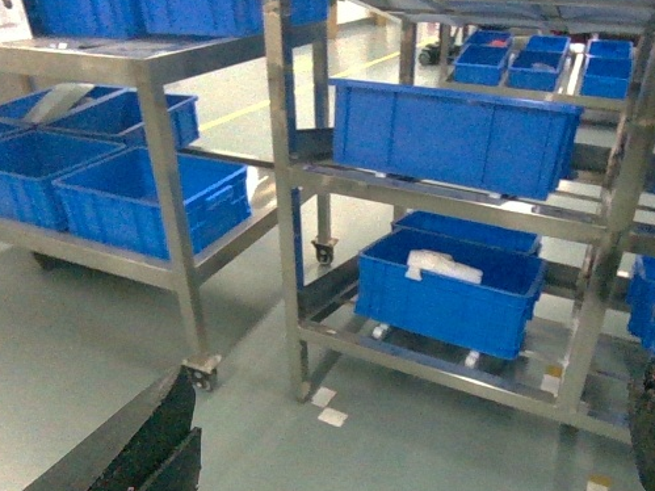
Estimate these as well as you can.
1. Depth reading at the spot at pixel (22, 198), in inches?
61.5 inches
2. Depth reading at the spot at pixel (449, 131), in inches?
38.8 inches
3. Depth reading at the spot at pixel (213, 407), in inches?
57.2 inches
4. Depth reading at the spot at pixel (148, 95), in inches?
44.3 inches
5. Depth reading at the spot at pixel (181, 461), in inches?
3.6 inches
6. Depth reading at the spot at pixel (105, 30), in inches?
58.1 inches
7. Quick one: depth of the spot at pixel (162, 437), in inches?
3.4 inches
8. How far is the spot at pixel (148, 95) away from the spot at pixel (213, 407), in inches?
32.2 inches
